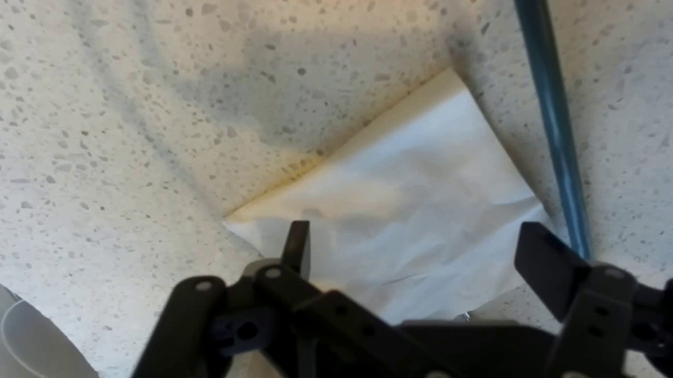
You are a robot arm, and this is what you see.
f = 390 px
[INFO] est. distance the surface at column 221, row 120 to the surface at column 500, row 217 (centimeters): 12.9
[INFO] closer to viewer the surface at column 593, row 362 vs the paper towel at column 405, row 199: surface at column 593, row 362
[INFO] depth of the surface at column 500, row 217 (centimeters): 17.2
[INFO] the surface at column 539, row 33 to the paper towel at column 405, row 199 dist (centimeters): 8.0
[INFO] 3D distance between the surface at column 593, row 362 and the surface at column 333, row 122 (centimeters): 11.8
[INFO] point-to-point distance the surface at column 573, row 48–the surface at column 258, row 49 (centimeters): 11.8
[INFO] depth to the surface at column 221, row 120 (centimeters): 16.0
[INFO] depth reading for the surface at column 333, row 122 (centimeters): 16.0
